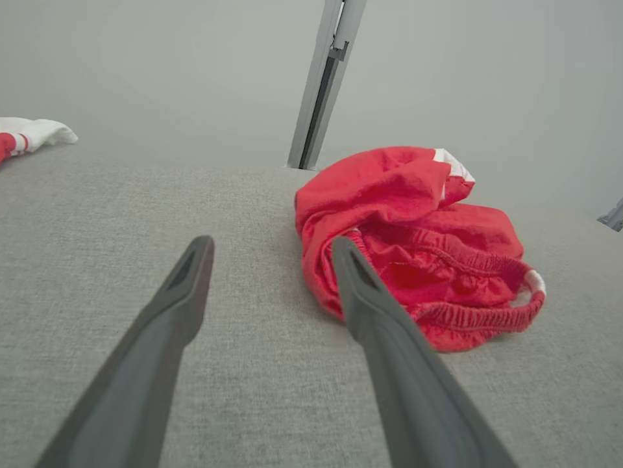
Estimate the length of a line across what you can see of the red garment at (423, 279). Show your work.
True size ≈ 15.2 cm
Edge pixels: (354, 155), (462, 349)
Apparent size = √((462 - 354)² + (349 - 155)²) = 222 px
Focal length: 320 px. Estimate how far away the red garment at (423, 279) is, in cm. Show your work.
Distance = focal length · true size / apparent size = 320 · 15.2 / 222 = 21.9 cm
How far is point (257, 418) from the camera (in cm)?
15.2
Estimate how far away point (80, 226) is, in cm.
23.3
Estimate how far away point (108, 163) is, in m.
0.332
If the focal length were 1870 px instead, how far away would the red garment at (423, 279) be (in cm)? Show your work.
Distance = focal length · true size / apparent size = 1870 · 15.2 / 222 = 128.0 cm
